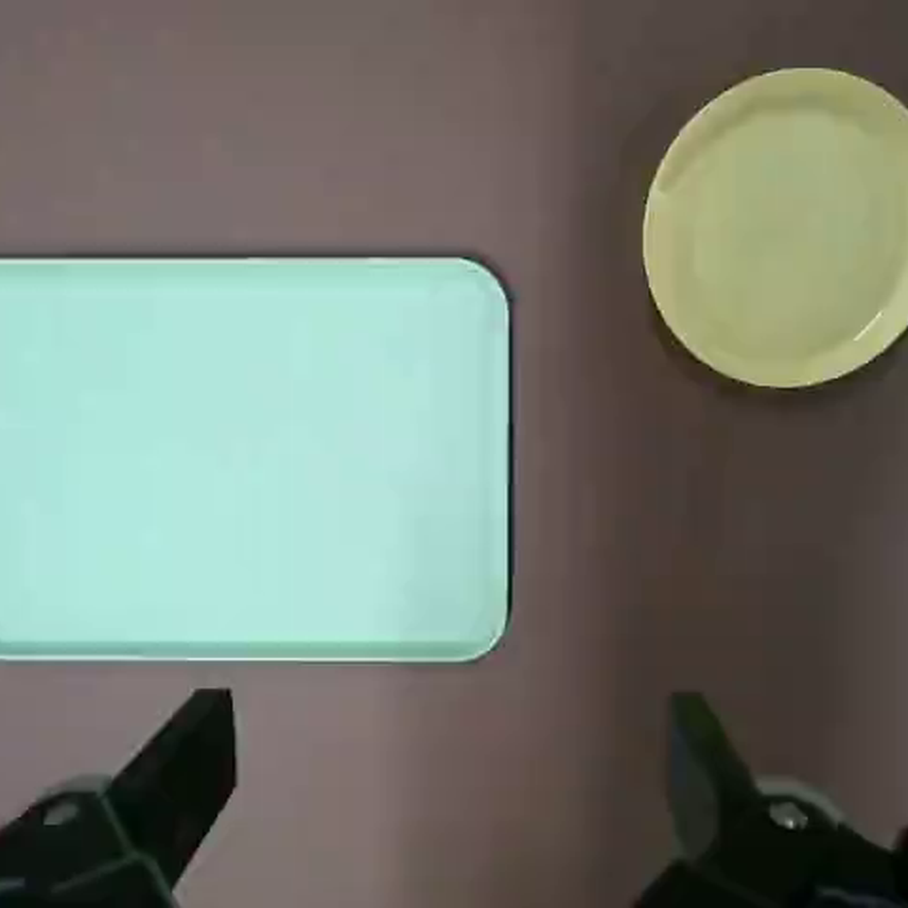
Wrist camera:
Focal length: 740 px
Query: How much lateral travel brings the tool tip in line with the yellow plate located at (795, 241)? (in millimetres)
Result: right: 191
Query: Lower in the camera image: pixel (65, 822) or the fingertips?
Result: Pixel (65, 822).
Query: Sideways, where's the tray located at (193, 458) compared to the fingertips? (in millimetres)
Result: left: 195
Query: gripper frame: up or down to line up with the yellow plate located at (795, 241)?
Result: up
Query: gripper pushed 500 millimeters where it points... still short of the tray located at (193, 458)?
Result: No.
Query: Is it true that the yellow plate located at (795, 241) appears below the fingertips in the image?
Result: No.
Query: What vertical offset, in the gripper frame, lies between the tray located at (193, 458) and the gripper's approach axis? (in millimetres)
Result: up: 13
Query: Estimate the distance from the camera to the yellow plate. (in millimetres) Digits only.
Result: 456
